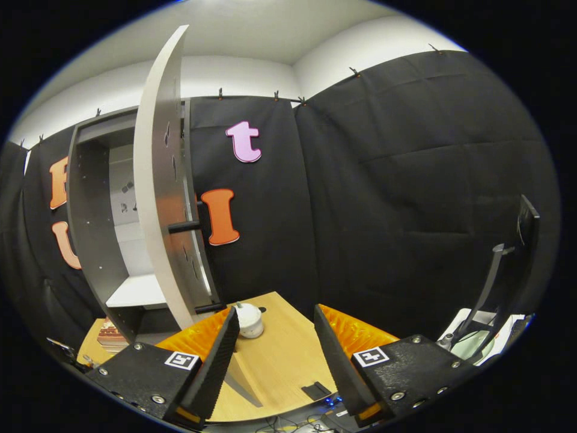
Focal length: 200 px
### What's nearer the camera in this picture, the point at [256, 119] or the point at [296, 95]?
Should be the point at [256, 119].

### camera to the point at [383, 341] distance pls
It's about 75 millimetres away.

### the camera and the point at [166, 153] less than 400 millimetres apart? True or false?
True

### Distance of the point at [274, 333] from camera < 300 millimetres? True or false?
False

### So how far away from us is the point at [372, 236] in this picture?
Roughly 756 millimetres.

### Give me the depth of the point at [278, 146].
I'd say 844 millimetres.

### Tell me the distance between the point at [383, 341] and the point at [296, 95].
They're about 1275 millimetres apart.

